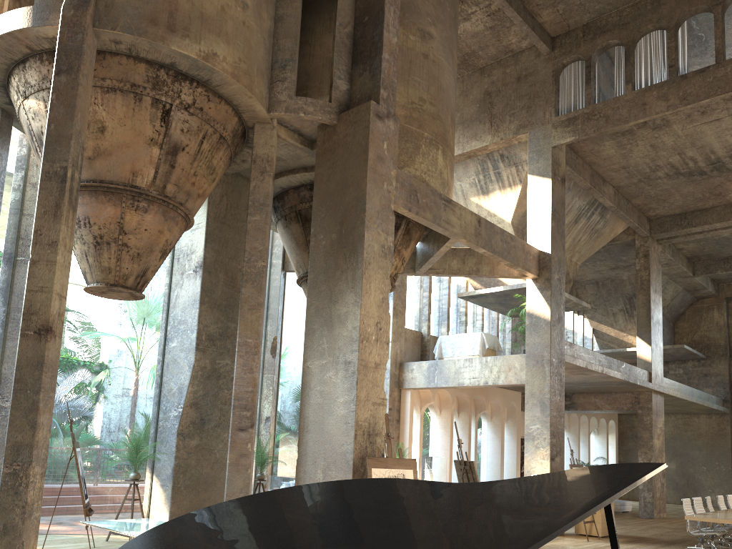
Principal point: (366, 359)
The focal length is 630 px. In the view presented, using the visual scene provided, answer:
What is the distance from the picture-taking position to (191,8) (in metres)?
7.83

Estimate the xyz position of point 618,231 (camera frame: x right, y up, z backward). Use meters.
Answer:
(8.09, 4.08, -20.11)

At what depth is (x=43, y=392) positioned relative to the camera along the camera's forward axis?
21.7 ft

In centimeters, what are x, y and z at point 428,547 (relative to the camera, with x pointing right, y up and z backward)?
(13, -39, -131)

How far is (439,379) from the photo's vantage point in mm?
16238

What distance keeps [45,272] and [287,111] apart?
13.7 feet

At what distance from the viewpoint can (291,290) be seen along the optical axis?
58.3 metres

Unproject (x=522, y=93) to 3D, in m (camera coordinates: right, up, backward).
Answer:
(3.81, 6.49, -15.31)

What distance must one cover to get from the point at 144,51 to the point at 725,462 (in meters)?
26.4

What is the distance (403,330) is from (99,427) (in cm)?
3212

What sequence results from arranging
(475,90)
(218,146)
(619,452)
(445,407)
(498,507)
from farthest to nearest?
(619,452) > (445,407) > (475,90) > (218,146) > (498,507)

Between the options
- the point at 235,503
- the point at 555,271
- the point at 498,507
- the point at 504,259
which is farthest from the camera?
the point at 555,271

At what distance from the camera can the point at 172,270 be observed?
1137cm

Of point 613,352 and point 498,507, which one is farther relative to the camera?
point 613,352

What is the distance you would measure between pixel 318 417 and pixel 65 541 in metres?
4.59

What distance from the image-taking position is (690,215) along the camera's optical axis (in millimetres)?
19293

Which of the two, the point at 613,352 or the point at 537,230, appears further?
the point at 613,352

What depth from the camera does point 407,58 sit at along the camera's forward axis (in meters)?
11.4

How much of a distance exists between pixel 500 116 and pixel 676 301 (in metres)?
14.9

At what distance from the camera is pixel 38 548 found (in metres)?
8.98

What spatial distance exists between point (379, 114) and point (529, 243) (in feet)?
22.3

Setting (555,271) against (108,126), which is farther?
(555,271)

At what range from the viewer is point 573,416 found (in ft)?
82.0
